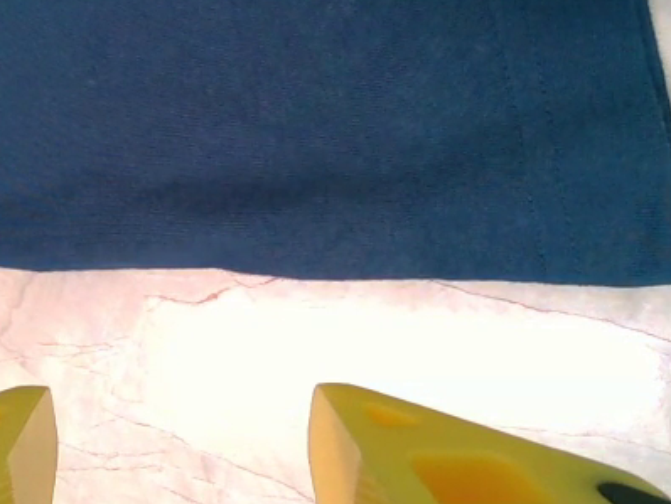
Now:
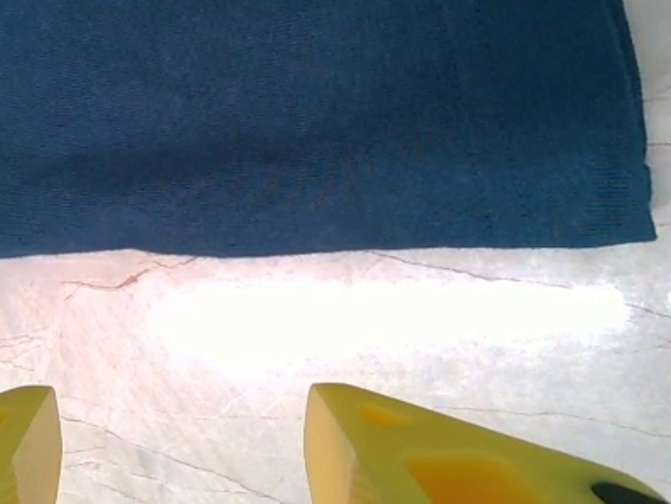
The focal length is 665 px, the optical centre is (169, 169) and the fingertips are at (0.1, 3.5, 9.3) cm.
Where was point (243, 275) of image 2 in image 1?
[318, 297]
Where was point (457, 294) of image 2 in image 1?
[511, 323]
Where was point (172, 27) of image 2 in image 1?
[272, 78]
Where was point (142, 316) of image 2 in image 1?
[218, 329]
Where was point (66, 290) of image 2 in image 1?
[149, 303]
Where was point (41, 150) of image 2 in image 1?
[143, 176]
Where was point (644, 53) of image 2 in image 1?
out of view
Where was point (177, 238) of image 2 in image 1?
[263, 260]
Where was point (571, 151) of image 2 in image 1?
[618, 203]
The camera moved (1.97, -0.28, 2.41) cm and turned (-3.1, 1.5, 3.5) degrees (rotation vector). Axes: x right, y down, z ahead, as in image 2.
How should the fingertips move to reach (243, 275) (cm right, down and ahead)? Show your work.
Match in image 1: (318, 297)
Lens distortion: small
Corrected for the turn = (318, 297) rotated by (3.1, -1.5, -3.5) degrees = (305, 251)
Shift in x = 305 - 243 = 62 px
Pixels from centre = 305 - 169 = 136 px
Depth = (focal length * move right - pixels from centre * move ahead) / shift = (665 * 1.97 - 136 * 2.41) / 62 = (1310.05 - 327.76) / 62 = 982.29 / 62 = 15.8 cm
Right of the camera = (x - centre x) * depth / focal length = (243 - 169) * 15.8 / 665 = 1.8 cm
Down from the camera = (y - centre y) * depth / focal length = (275 - 169) * 15.8 / 665 = 2.5 cm
Offset = (right, down, depth) - fingertips = (1.8, 2.5, 15.8) - (0.1, 3.5, 9.3) = (1.7, -1.0, 6.5) cm
If I closed now, would that point be between the fingertips? no
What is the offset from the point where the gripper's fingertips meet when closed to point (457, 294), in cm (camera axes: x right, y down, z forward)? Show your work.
Match in image 1: (511, 323)
Lens distortion: small
Corrected for the turn = (511, 323) rotated by (3.1, -1.5, -3.5) degrees = (493, 264)
Shift in x = 493 - 457 = 36 px
Pixels from centre = 493 - 169 = 324 px
Depth = (focal length * move right - pixels from centre * move ahead) / shift = (665 * 1.97 - 324 * 2.41) / 36 = (1310.05 - 780.84) / 36 = 529.21 / 36 = 14.7 cm
Right of the camera = (x - centre x) * depth / focal length = (457 - 169) * 14.7 / 665 = 6.4 cm
Down from the camera = (y - centre y) * depth / focal length = (294 - 169) * 14.7 / 665 = 2.8 cm
Offset = (right, down, depth) - fingertips = (6.4, 2.8, 14.7) - (0.1, 3.5, 9.3) = (6.3, -0.7, 5.4) cm
If I closed now, would that point be between the fingertips? no
